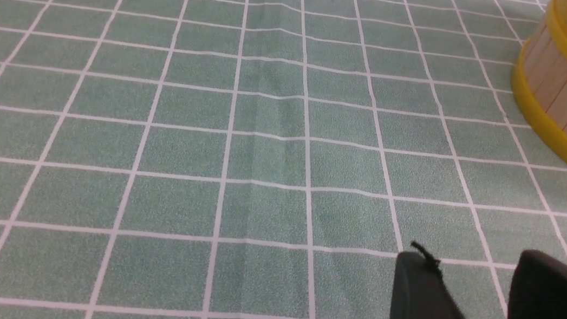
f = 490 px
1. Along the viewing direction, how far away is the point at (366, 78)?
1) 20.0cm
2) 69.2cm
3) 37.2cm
3
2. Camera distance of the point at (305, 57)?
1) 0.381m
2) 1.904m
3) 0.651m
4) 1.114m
1
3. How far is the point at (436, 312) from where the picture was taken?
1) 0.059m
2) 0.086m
2
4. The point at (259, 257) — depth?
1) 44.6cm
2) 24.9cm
2
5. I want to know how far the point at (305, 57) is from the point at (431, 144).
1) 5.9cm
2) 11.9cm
2
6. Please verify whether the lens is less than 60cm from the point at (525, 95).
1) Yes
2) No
1
